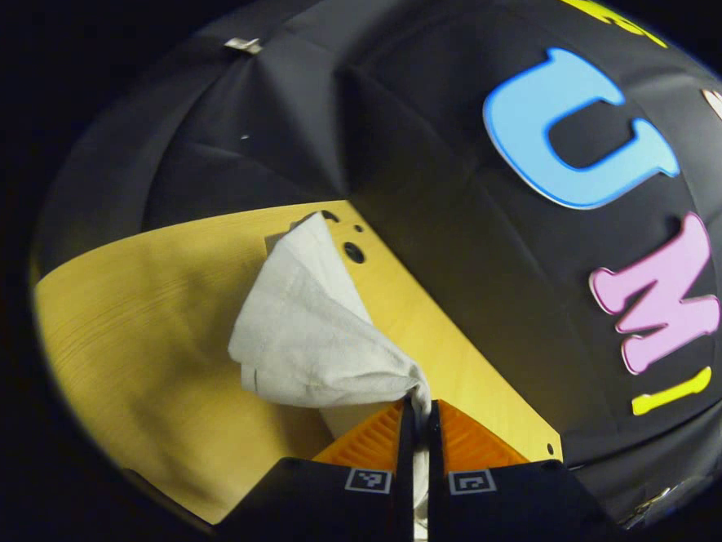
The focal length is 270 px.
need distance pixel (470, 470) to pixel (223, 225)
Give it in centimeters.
38.2

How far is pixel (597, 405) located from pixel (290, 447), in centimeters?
75.6

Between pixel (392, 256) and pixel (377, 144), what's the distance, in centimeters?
30.2

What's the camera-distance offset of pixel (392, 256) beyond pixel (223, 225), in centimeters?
30.4

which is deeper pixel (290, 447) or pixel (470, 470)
pixel (290, 447)

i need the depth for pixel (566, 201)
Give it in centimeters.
30.1

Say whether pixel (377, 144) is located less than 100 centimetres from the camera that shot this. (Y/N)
Y

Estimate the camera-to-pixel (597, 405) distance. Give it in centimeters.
39.1

